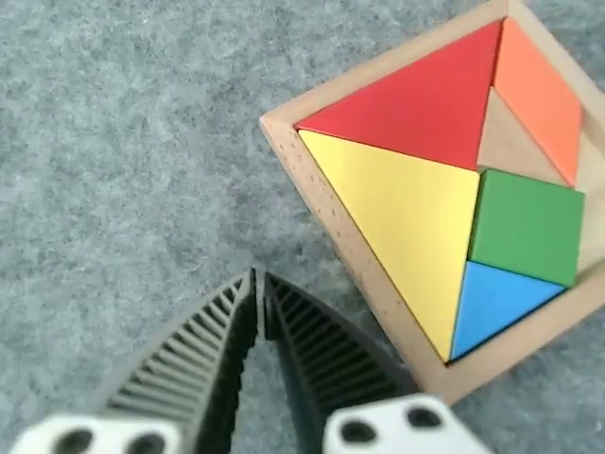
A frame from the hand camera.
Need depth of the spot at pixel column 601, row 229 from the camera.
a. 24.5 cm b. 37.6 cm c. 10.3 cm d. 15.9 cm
d
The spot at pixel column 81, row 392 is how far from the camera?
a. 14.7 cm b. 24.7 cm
a
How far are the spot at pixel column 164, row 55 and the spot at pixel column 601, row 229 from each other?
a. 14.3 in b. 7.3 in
b
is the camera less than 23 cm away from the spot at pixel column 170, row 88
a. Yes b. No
a
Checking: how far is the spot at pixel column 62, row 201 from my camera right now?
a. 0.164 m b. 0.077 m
a
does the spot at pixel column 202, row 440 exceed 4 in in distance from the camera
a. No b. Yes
a
